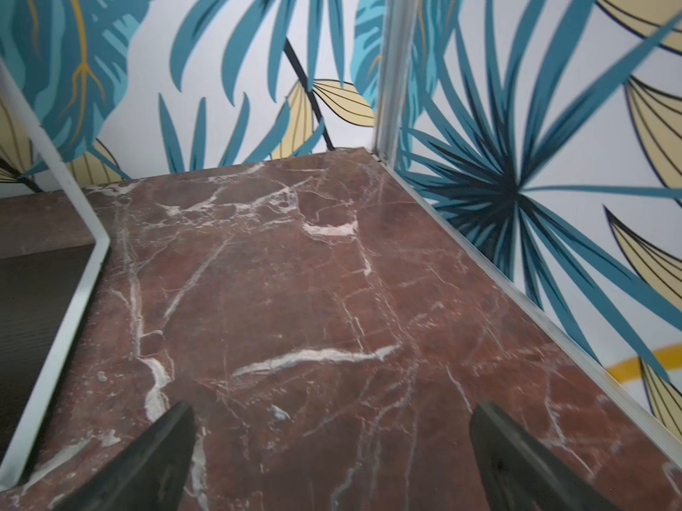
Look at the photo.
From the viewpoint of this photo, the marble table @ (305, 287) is 0.276 m away.
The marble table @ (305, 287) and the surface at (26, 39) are 0.410 m apart.
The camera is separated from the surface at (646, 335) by 0.248 m.
